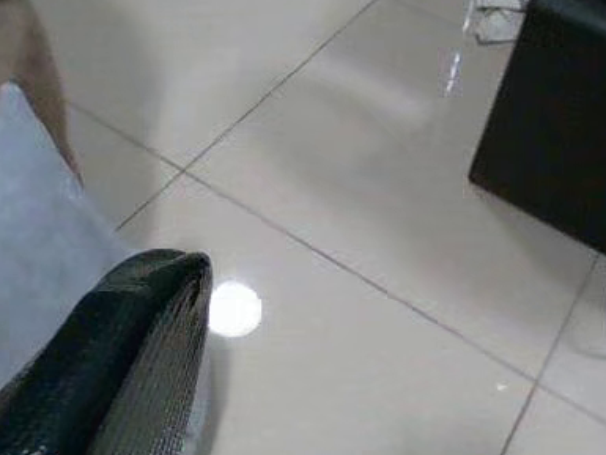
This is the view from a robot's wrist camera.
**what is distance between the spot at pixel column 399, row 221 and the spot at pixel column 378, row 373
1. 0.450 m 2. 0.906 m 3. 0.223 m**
3

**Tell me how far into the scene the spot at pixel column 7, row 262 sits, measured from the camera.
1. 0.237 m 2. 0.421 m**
2

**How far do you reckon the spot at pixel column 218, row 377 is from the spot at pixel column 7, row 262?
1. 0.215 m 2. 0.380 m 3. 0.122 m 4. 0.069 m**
2

